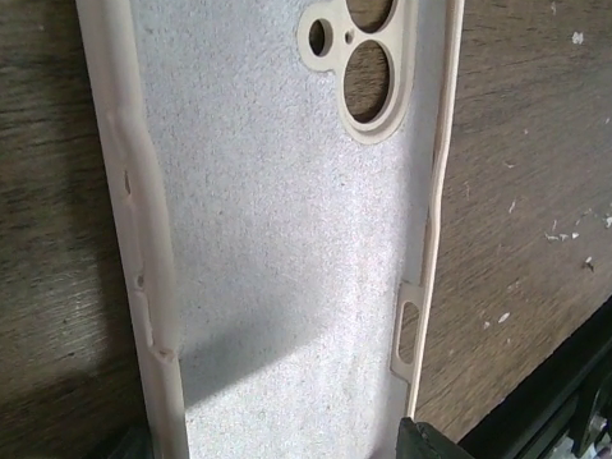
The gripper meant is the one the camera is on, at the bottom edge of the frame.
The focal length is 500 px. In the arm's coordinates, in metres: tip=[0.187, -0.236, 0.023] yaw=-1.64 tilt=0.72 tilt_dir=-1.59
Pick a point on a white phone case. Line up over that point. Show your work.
White phone case: pixel (279, 216)
Going straight down, the gripper lands at: (219, 409)
Error right in the image ≈ 0.017 m
Error up in the image ≈ 0.039 m
Image right, in the arm's axes = (cos(yaw), sin(yaw)) = (cos(-1.64), sin(-1.64)) = (-0.069, -0.998)
Image up, in the arm's axes = (-sin(yaw), cos(yaw)) = (0.998, -0.069)
Move = error right × image right + error up × image up = 0.017 × (-0.069, -0.998) + 0.039 × (0.998, -0.069) = (0.038, -0.020) m
Target = tip + move = (0.187, -0.236) + (0.038, -0.020) = (0.225, -0.256) m
Length of the move = √(0.038² + (-0.020)²) = 0.043 m
Lined up before the move (within 0.02 m)? 0.043 ≥ 0.02, so no
